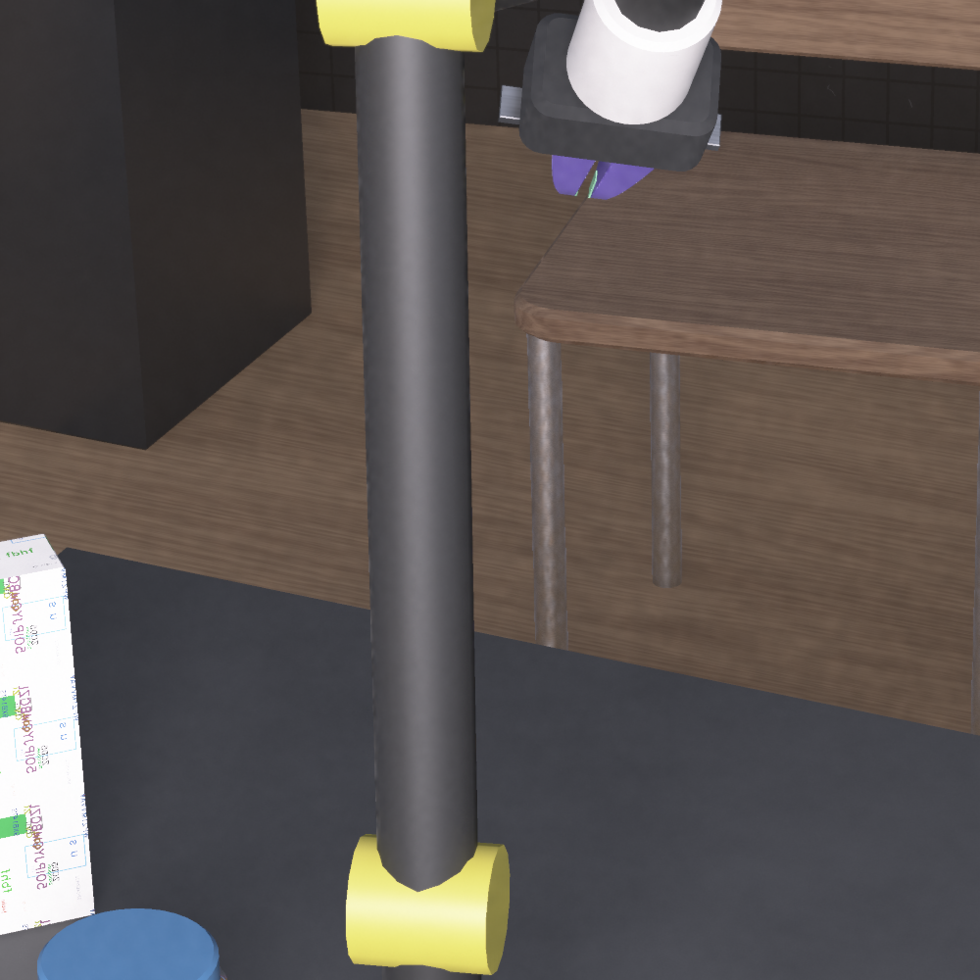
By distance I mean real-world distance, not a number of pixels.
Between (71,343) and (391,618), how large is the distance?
263.3 cm

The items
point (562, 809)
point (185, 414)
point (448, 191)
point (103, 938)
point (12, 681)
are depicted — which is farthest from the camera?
point (185, 414)

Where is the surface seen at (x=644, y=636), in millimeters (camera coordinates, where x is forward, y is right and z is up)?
(3848, 144, -136)

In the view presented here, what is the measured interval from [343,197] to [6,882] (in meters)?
2.875

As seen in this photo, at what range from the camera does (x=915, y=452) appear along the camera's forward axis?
417.3 centimetres

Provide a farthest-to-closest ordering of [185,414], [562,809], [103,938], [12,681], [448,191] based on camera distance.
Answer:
[185,414] > [562,809] > [12,681] > [103,938] > [448,191]

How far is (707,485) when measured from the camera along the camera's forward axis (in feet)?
13.518

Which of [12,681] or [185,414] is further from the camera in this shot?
[185,414]

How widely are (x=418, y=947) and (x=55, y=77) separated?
2.520 meters

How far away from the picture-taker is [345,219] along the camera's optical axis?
4.749 metres

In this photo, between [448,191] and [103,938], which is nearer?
[448,191]

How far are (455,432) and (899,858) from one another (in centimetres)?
53.7

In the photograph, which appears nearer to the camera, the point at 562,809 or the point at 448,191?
the point at 448,191

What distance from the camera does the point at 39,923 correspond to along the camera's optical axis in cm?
199.7

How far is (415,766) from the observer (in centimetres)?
163.0

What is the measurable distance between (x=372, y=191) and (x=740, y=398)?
9.080ft

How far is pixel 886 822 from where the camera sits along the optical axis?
206.1 cm

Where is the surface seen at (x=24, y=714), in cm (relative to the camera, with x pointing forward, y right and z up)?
(194.5, -21.9, -10.6)

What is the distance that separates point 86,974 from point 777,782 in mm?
473

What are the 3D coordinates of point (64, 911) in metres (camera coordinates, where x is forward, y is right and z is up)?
(1.999, -0.206, -0.204)

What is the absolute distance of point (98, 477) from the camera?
4175 mm

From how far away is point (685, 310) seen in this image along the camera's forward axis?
11.117 feet

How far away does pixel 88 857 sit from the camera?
199.1 centimetres
